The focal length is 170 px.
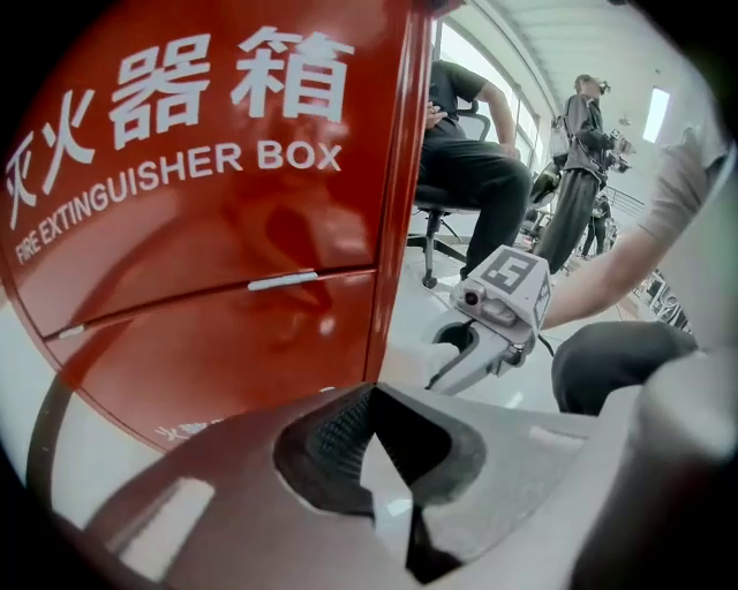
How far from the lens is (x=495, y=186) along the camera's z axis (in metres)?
0.41

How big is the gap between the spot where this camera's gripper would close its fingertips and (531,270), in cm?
17.8

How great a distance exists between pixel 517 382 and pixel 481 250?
43.6cm

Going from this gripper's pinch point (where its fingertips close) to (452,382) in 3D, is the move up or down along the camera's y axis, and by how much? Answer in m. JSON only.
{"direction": "down", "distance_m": 0.030}

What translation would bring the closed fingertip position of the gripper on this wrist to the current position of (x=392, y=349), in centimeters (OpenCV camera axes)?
(5.4, 9.2, 35.4)

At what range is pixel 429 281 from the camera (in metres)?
0.75

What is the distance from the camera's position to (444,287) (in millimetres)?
795

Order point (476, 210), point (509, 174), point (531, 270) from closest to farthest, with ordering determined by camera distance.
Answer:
point (531, 270), point (509, 174), point (476, 210)

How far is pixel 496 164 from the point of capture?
0.39m

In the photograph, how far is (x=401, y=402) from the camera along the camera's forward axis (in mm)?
80

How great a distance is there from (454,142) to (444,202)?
9.04 inches

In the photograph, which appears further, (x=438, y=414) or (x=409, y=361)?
(x=409, y=361)

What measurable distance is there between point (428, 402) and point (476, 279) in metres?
0.17

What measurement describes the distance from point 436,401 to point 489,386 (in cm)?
44.8

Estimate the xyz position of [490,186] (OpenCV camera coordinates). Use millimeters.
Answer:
(379, -349, 429)

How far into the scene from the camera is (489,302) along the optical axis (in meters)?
0.18

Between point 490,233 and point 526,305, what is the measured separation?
49.3 centimetres

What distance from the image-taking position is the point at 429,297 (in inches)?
27.62

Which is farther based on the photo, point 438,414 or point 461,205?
point 461,205

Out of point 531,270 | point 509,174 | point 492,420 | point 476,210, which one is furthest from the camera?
point 476,210

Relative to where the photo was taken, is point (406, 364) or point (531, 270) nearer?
point (531, 270)

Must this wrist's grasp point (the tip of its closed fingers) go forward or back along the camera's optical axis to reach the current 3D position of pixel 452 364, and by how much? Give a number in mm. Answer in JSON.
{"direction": "forward", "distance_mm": 54}

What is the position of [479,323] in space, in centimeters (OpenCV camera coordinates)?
(12.7, 3.1, 18.3)

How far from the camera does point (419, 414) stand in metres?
0.07

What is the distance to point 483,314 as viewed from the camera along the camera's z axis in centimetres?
17.8

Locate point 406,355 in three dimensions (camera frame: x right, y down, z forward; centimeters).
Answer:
(9.8, 15.9, 45.1)
